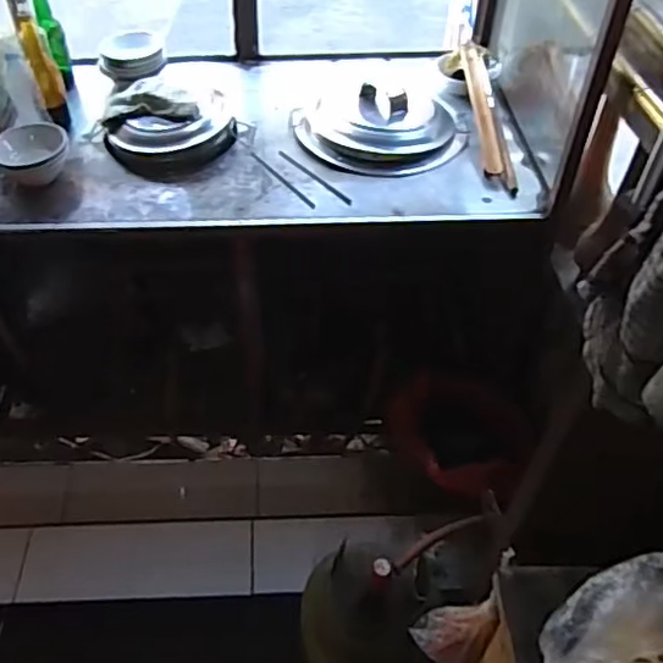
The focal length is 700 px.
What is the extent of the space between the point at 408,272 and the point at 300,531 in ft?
2.223

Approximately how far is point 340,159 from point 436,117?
0.264 m

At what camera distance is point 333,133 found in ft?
5.111

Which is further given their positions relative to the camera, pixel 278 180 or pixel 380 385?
pixel 380 385

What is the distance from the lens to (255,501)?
73.59 inches

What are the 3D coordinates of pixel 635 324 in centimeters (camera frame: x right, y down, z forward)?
(24.1, -1.2, 59.3)

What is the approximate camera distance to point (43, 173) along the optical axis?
58.24 inches

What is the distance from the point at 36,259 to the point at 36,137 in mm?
619

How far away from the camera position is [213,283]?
2.081 metres

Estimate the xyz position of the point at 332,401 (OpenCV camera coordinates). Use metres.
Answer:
(-0.011, 0.170, 1.924)

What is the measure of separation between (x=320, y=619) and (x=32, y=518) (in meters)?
0.969

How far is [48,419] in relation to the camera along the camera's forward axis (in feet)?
6.819

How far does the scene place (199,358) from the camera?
2099mm

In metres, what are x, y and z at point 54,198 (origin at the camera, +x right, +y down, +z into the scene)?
(-0.612, -0.299, 1.456)

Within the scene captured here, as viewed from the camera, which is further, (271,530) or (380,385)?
(380,385)

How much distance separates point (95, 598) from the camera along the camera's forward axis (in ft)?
5.123

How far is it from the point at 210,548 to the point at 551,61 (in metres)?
1.378

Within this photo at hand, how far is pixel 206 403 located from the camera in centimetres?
211.8

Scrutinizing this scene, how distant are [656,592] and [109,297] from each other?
1770 millimetres

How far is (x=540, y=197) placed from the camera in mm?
1456
